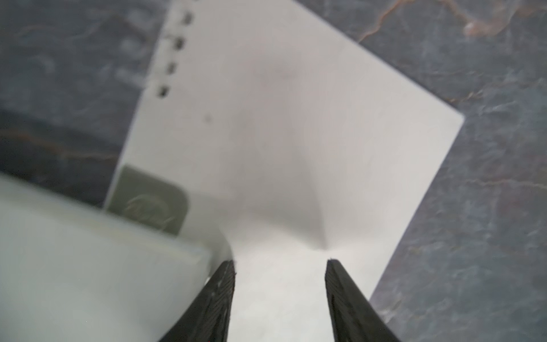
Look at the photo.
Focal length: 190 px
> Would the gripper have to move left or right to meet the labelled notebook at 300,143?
right
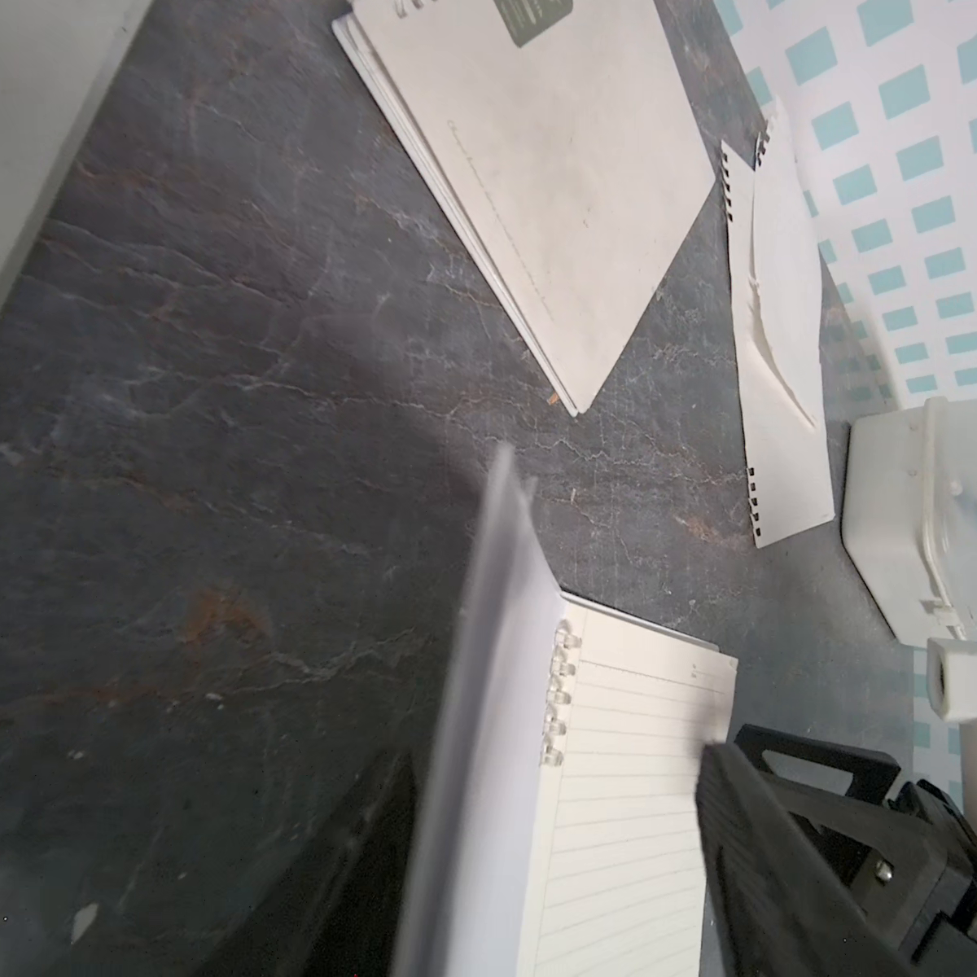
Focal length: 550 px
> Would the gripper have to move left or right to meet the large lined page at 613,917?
right
